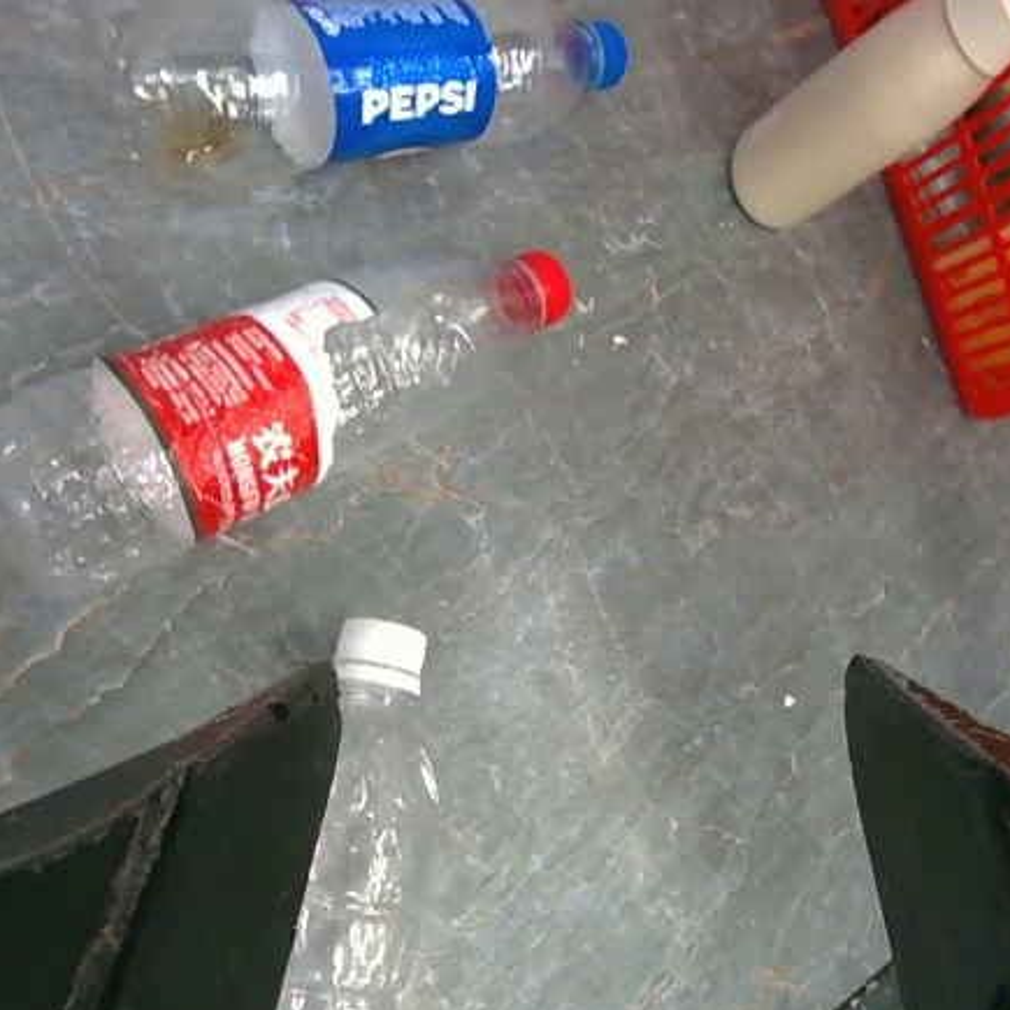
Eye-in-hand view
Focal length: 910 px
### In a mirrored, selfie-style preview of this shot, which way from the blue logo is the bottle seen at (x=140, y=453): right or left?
Right

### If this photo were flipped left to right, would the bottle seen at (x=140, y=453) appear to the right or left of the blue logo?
Right

